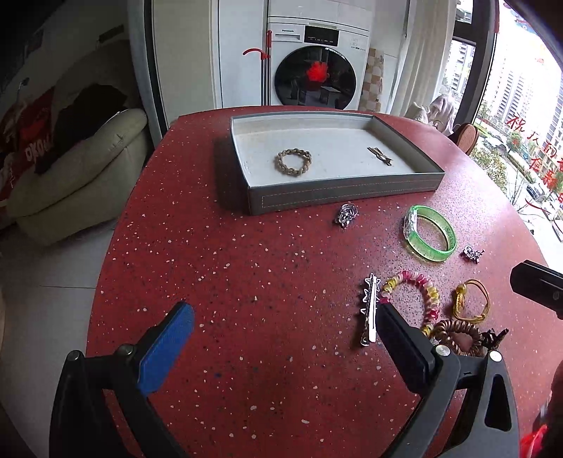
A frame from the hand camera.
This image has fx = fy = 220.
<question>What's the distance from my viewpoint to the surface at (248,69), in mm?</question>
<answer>947</answer>
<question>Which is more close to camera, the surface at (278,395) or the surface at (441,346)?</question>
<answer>surface at (441,346)</answer>
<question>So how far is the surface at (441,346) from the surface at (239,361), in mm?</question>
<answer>130</answer>
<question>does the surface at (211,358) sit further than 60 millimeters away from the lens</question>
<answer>yes</answer>
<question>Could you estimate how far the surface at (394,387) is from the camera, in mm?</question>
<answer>123</answer>
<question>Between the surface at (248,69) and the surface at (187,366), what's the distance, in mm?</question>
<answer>1357</answer>
